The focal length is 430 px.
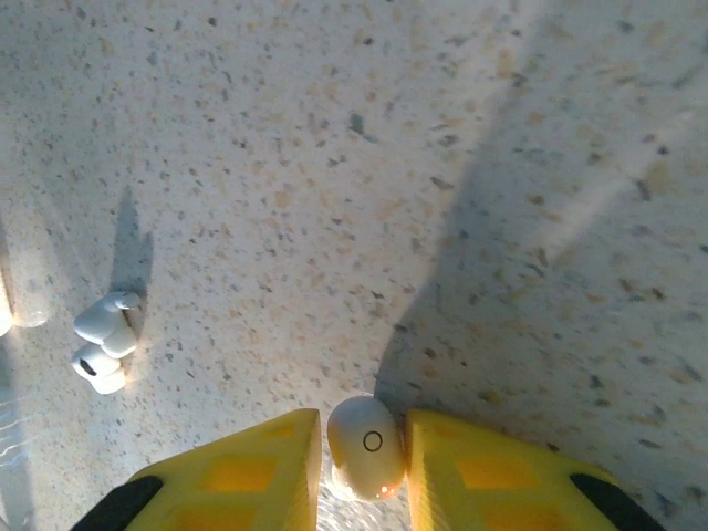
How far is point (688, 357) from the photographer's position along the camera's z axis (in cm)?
6.1

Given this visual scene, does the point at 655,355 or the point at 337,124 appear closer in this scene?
the point at 655,355

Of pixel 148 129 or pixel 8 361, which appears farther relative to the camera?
pixel 8 361

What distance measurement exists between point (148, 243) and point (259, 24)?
3.20 inches

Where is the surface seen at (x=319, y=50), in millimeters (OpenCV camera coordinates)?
(-7, -44, 86)

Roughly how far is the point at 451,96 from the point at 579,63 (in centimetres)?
1.9

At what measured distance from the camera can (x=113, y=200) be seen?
14.9 centimetres

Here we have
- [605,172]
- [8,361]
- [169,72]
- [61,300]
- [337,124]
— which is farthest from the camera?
[8,361]

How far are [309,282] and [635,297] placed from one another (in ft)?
0.21

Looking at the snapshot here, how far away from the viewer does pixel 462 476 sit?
0.231ft

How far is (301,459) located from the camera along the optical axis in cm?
6.8

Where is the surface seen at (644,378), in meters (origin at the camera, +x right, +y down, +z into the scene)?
(0.044, 0.017, 0.065)

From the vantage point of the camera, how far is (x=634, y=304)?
64 mm

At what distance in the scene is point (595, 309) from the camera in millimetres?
67

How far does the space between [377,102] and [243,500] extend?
0.227 feet

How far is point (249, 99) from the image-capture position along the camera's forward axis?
0.10m

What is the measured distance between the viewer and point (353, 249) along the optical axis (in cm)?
9.2
